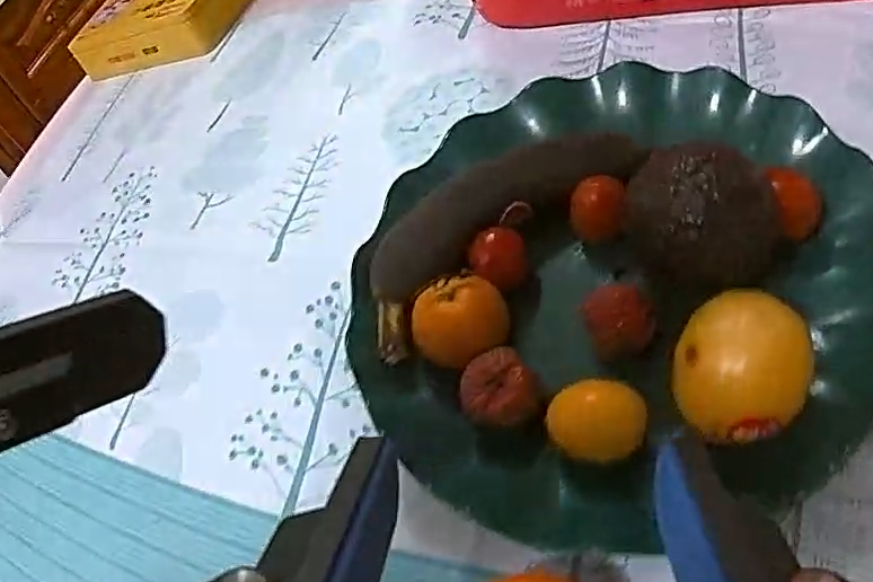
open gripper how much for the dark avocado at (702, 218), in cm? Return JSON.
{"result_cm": 5.8}
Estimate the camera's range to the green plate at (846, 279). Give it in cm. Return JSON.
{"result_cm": 26.1}
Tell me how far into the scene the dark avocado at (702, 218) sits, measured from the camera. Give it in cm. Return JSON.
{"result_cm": 24.5}
